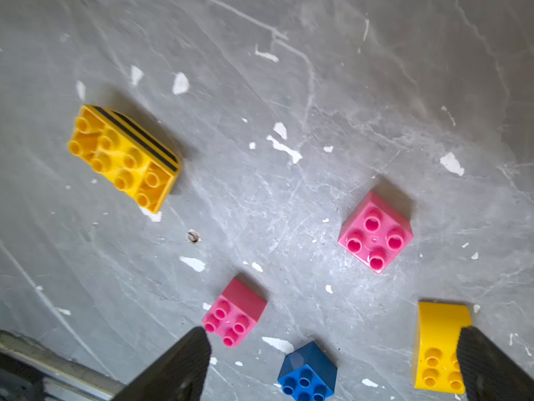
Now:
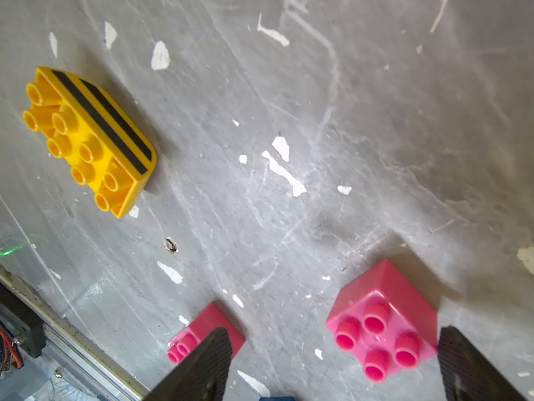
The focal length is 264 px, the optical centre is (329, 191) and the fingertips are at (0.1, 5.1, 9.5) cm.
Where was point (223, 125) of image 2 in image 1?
[235, 124]
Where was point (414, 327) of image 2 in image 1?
[397, 223]
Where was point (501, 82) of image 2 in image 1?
[406, 61]
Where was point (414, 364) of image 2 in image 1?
[402, 246]
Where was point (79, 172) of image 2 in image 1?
[122, 179]
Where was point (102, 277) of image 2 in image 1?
[120, 295]
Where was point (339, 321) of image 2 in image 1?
[348, 234]
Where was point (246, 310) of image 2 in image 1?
[265, 273]
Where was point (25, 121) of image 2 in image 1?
[70, 149]
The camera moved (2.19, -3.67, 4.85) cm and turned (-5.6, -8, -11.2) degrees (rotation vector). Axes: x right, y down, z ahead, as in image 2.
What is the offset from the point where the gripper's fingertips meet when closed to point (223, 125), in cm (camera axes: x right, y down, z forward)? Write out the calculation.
In image 1: (235, 124)
Lens distortion: small
Corrected for the turn = (235, 124) rotated by (5.6, 8, 11.2) degrees = (289, 85)
Parallax in x = 289 - 223 = 66 px
Pixels from centre = 289 - 329 = -40 px
Depth = (focal length · move right - pixels from centre · move ahead) / parallax = (264 · 2.19 - (-40) · 4.85) / 66 = (578.16 - (-194)) / 66 = 772.16 / 66 = 11.7 cm
Right of the camera ≈ -4.7 cm
Down from the camera ≈ -2.7 cm
Offset = (right, down, depth) - fingertips = (-4.7, -2.7, 11.7) - (0.1, 5.1, 9.5) = (-4.8, -7.8, 2.2) cm
Would the fingertips close on that exact spot? no
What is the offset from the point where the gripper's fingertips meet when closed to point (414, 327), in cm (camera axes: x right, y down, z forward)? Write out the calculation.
In image 1: (397, 223)
Lens distortion: small
Corrected for the turn = (397, 223) rotated by (5.6, 8, 11.2) degrees = (432, 215)
Parallax in y = 215 - 327 = -112 px
Pixels from centre = 215 - 191 = 24 px
Depth = (focal length · move down - pixels from centre · move ahead) / parallax = (264 · (-3.67) - 24 · 4.85) / (-112) = (-968.88 - 116.4) / (-112) = -1085.28 / (-112) = 9.7 cm
Right of the camera ≈ 3.1 cm
Down from the camera ≈ 4.6 cm
Offset = (right, down, depth) - fingertips = (3.1, 4.6, 9.7) - (0.1, 5.1, 9.5) = (3.0, -0.5, 0.2) cm
Would the fingertips close on that exact spot? maybe
